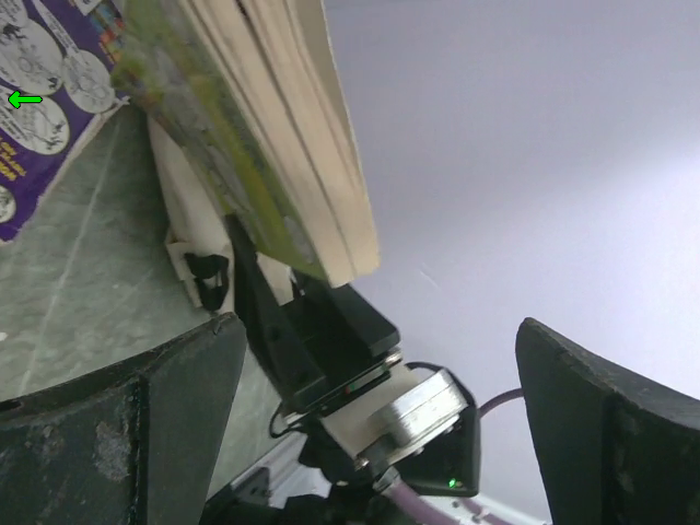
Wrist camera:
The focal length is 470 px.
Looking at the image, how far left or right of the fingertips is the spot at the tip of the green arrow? Left by 231 millimetres.
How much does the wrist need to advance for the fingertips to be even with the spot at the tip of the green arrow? 175 millimetres.
